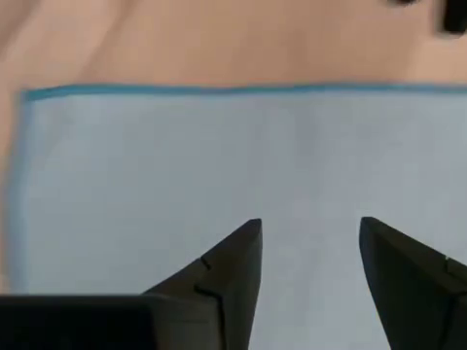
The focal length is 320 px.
Is it a move to the right to line the TCP up with the light blue towel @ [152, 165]?
1. No
2. Yes
1
Question for the scene: gripper goes 0.05 m ahead in its facing direction — is the light blue towel still beyond it?
1. No
2. Yes
2
